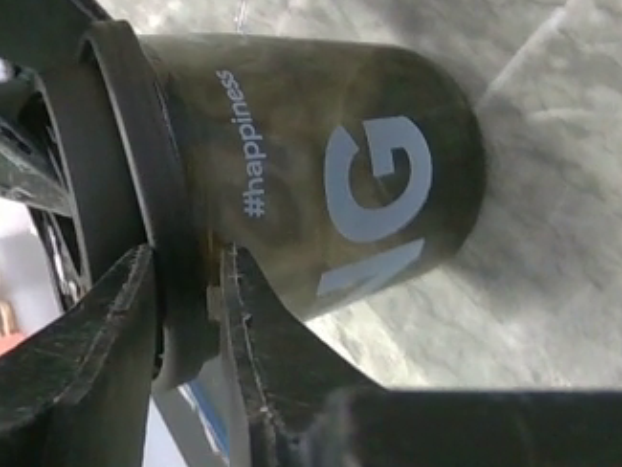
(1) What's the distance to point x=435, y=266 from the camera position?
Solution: It's roughly 216 millimeters from the lens.
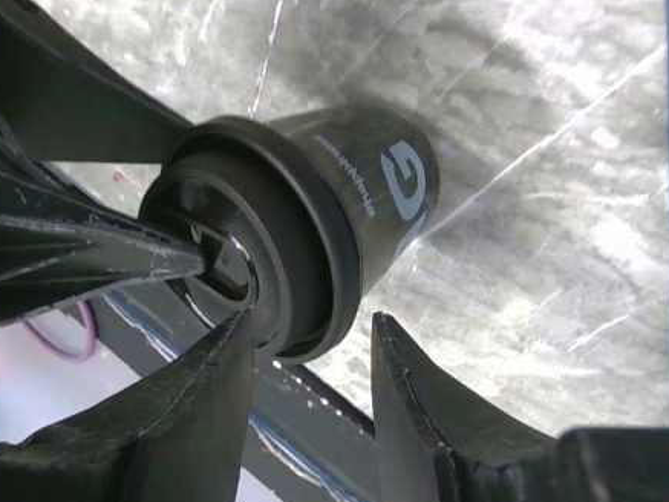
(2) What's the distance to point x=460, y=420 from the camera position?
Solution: It's roughly 83 millimeters from the lens.
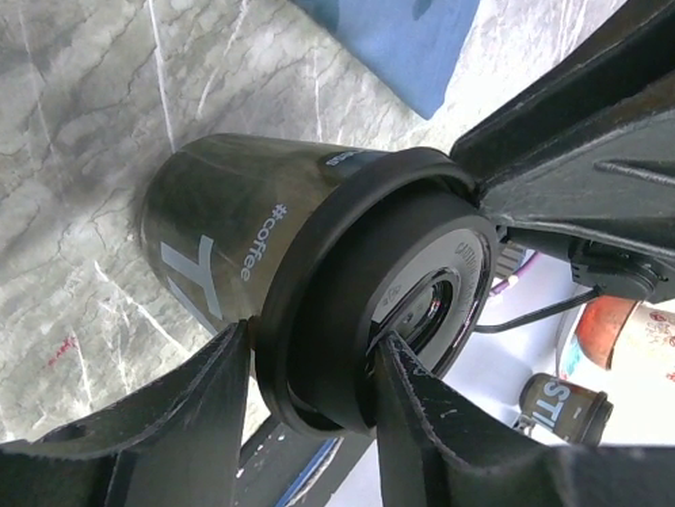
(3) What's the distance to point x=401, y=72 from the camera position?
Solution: It's roughly 260 millimeters from the lens.
